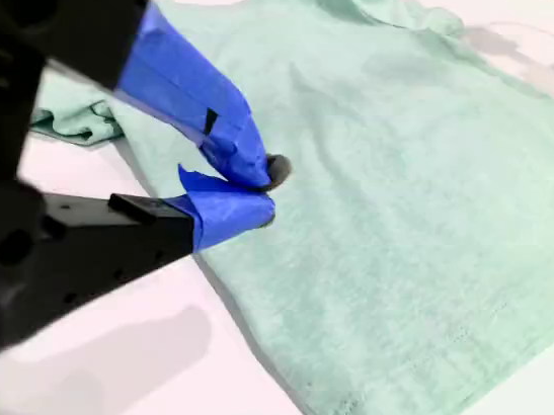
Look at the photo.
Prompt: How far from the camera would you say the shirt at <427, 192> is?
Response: 192 millimetres.

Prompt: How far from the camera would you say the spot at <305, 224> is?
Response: 175 millimetres.

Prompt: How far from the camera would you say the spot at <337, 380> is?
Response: 133 millimetres.

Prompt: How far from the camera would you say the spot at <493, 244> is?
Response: 172 millimetres.

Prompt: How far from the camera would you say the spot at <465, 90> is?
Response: 260 millimetres.

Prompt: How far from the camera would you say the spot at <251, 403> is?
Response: 127 millimetres.

